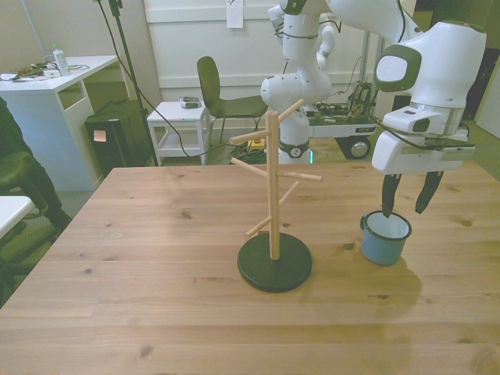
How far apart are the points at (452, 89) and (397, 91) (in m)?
0.093
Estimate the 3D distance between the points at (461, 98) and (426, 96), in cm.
5.2
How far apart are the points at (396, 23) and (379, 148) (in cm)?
32.4
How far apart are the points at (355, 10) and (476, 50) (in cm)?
28.1
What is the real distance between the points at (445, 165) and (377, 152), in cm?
15.3
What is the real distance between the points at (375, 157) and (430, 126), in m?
0.099
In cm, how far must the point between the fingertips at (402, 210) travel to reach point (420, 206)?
4.1
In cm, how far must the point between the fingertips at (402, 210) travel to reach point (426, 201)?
5.1
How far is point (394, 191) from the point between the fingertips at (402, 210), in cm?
7.1
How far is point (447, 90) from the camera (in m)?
0.498
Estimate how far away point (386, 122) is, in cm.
54.5
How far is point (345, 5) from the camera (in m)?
0.658
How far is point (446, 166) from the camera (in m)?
0.589
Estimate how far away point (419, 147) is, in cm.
55.2
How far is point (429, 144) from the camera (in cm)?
55.6
